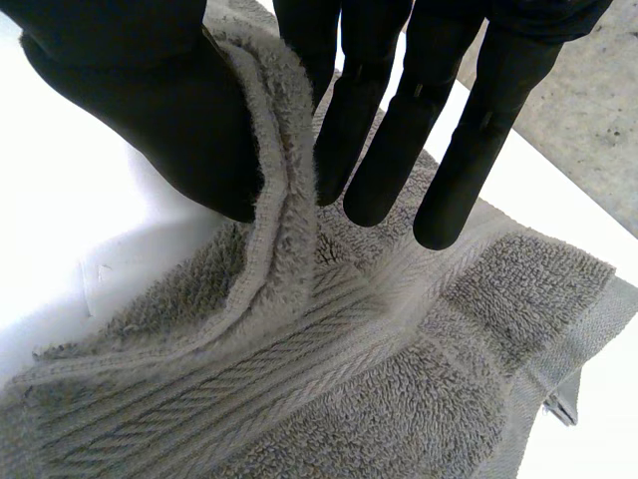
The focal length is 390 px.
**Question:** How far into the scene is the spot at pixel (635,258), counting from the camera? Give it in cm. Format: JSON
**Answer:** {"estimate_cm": 45.3}

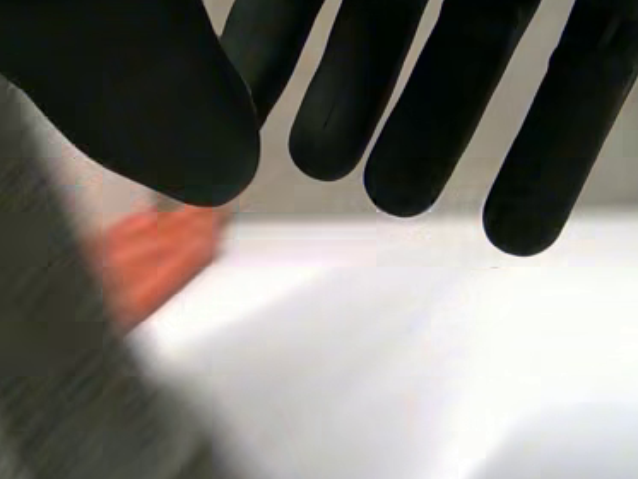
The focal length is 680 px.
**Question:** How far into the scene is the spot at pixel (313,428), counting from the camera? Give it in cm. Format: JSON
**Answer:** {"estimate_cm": 29.3}

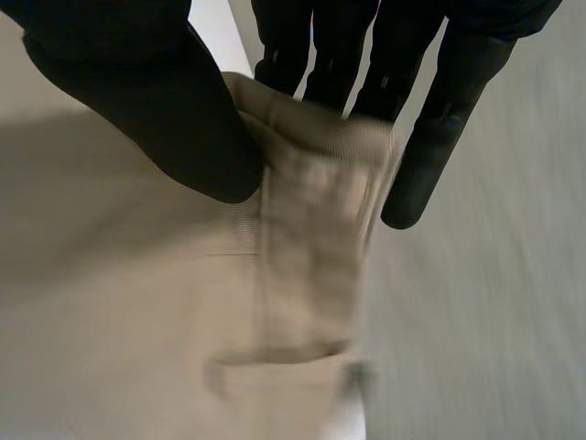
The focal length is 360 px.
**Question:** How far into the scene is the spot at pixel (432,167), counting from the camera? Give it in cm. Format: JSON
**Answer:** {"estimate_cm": 12.1}

